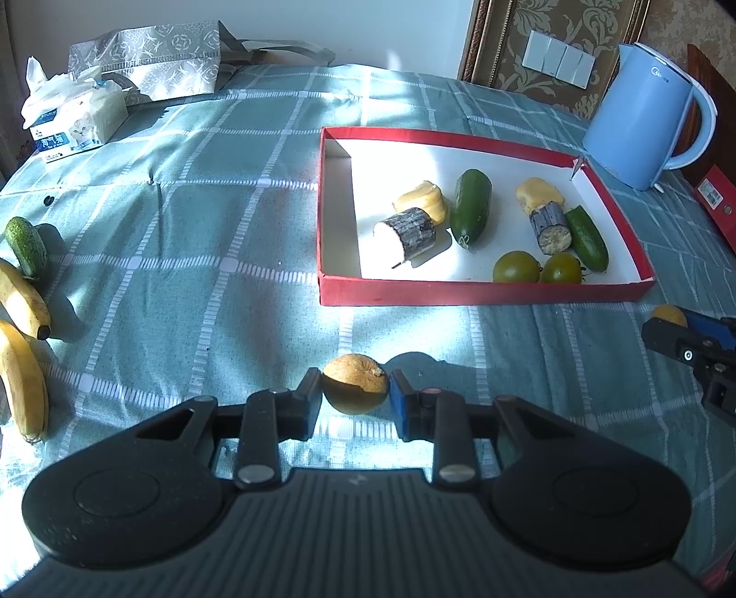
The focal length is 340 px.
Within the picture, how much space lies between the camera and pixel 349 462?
0.561 feet

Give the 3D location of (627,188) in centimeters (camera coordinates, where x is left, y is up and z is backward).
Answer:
(-42.8, 16.4, -39.9)

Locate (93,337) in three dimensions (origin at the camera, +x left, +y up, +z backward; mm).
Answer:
(192, -33, -194)

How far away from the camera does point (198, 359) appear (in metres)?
0.194

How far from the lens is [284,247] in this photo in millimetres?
256

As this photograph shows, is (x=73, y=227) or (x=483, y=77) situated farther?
(x=483, y=77)

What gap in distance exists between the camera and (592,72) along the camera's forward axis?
51.1 centimetres

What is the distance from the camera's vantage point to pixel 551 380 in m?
0.209

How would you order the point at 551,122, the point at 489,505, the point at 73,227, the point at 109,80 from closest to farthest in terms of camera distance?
the point at 489,505 → the point at 73,227 → the point at 109,80 → the point at 551,122

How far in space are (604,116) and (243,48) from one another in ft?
2.028

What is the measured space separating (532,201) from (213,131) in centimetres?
36.0

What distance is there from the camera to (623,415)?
7.61 inches

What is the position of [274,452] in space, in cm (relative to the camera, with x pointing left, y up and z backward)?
(1.8, -3.5, -6.8)

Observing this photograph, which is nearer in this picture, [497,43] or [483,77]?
[497,43]

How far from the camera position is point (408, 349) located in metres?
0.217

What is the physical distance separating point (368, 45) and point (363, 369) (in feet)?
2.325

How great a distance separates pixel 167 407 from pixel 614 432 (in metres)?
0.309

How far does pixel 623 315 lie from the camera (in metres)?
0.249

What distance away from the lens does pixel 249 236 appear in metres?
0.256

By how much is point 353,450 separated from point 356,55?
734 millimetres

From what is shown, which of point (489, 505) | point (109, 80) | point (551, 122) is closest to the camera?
point (489, 505)

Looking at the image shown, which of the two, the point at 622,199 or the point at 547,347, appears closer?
the point at 547,347

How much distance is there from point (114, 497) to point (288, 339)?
0.556ft
